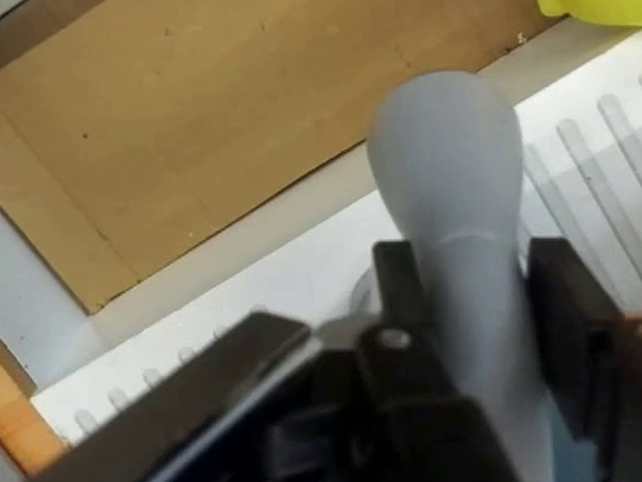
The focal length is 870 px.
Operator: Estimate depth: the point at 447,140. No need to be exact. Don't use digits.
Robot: one hundred ninety-two millimetres
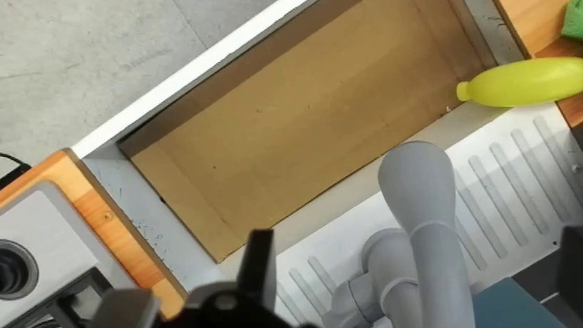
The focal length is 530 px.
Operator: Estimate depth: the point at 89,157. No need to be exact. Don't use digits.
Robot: four hundred forty-three millimetres
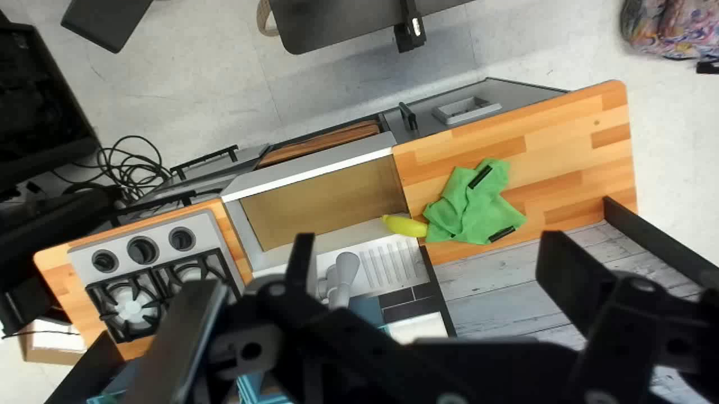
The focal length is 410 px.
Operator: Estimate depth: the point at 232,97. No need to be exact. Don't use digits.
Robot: one thousand two hundred fifty-five millimetres
